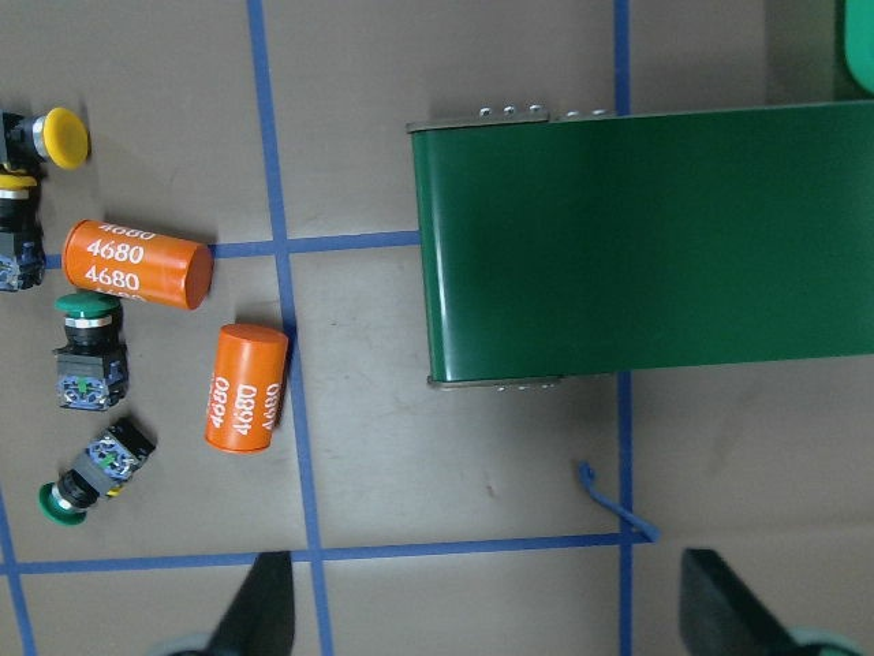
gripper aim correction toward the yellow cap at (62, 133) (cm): left by 26, then up by 16
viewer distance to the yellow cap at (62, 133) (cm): 41
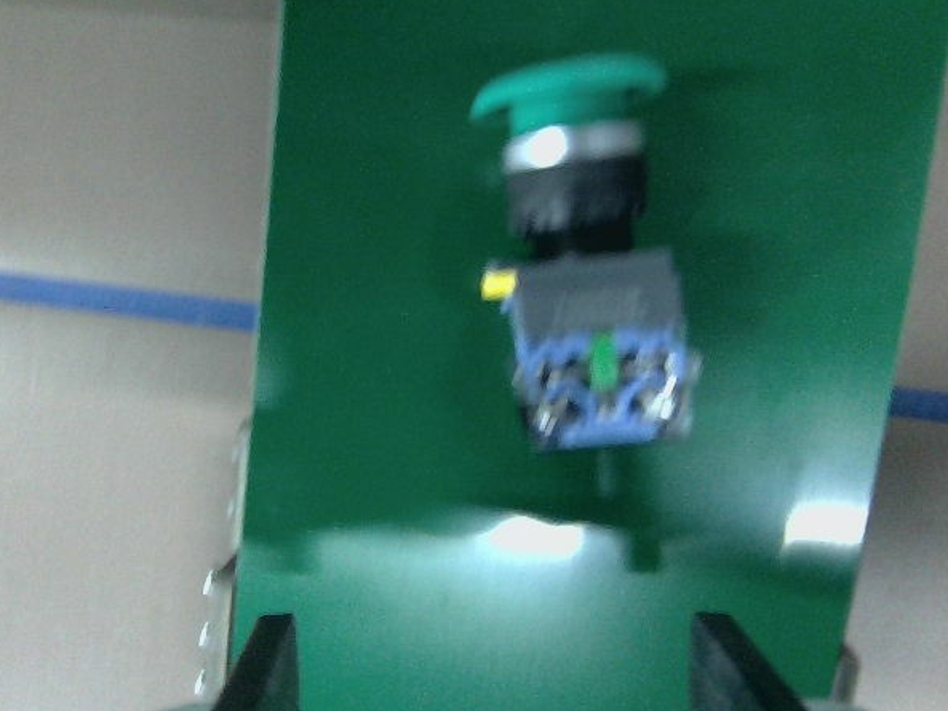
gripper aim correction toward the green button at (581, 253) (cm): right by 2, then up by 8
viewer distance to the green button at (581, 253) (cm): 16
